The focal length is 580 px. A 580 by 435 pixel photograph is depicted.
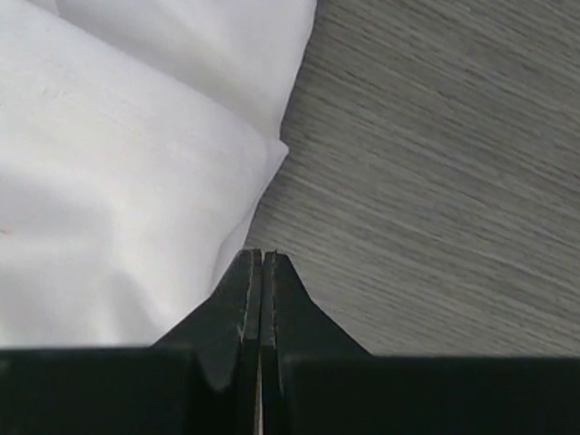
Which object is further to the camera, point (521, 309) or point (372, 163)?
point (521, 309)

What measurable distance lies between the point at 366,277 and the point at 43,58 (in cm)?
12.4

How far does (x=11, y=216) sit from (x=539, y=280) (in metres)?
0.177

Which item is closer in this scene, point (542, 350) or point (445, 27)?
point (445, 27)

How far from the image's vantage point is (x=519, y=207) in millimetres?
199

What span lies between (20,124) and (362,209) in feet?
0.360

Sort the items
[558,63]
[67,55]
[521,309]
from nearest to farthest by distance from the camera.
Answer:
[67,55] < [558,63] < [521,309]

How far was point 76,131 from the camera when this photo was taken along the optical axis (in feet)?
0.557

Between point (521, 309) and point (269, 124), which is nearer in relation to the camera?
point (269, 124)

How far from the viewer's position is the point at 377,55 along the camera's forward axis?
18.0 centimetres

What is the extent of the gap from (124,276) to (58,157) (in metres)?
0.042

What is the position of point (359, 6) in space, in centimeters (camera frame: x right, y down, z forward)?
(2.1, -6.4, 17.5)

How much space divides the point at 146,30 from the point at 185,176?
0.045 meters

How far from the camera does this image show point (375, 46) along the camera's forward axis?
7.05 inches

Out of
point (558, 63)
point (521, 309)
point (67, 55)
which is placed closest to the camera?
point (67, 55)

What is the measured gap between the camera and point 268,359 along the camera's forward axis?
0.267 feet

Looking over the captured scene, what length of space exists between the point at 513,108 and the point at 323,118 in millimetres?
62

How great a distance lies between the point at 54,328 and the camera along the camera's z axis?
181 mm

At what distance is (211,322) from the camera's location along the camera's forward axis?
0.314 ft

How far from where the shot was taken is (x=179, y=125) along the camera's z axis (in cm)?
17.2

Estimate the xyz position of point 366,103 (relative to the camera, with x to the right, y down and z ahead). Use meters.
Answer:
(0.024, -0.036, 0.184)

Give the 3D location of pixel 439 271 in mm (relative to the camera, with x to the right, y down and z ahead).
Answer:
(52, 19, 204)

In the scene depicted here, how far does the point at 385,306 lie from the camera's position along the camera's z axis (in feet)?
0.679
